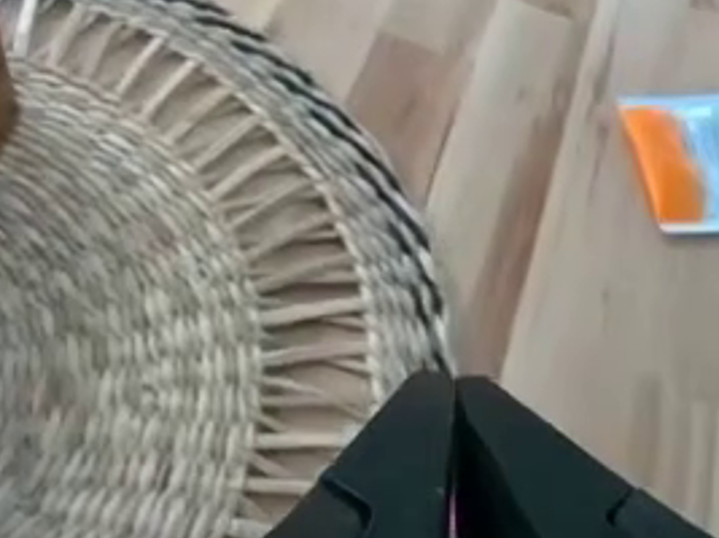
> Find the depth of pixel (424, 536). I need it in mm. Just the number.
66
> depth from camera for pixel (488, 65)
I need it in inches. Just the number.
14.4
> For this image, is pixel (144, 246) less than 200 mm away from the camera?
nope
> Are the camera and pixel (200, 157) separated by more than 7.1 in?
yep
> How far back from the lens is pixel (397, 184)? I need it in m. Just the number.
0.324
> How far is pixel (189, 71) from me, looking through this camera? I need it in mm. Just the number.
337
